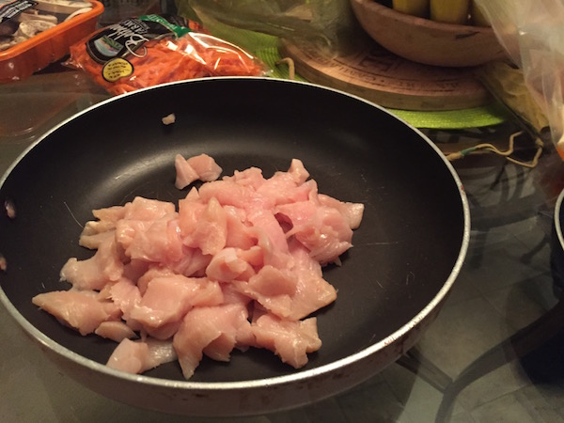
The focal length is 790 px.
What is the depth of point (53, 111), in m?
0.788
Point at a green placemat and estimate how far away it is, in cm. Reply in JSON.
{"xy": [409, 116], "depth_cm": 73.7}
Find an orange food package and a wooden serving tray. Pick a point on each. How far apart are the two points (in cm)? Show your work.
Orange food package: pixel (157, 54), depth ≈ 77.1 cm
Wooden serving tray: pixel (389, 78), depth ≈ 76.0 cm
Difference across the image ≈ 22.8 cm
Depth difference = 77.1 − 76.0 = 1.1 cm
Total distance = √(difference across the image² + depth difference²) = √(22.8² + 1.1²) = 22.8 cm
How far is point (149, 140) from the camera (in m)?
0.710
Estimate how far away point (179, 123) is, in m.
0.720
